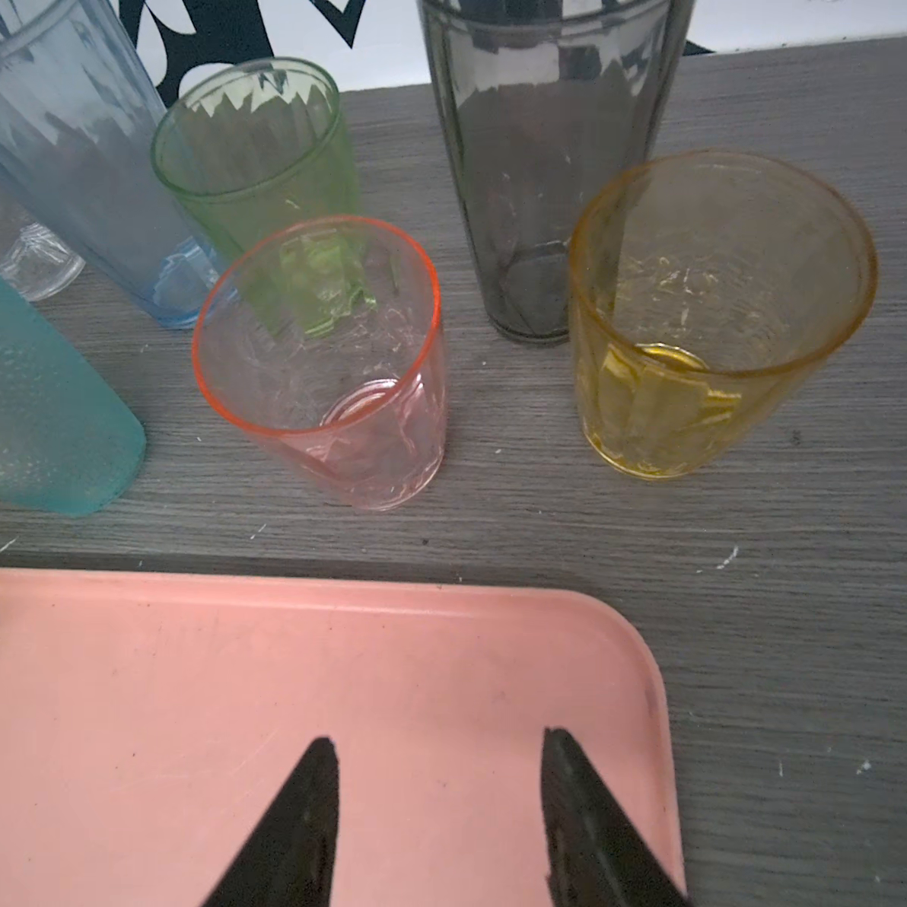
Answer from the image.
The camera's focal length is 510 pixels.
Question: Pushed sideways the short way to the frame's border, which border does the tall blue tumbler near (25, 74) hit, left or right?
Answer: left

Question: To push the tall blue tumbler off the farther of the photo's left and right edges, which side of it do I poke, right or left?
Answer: left

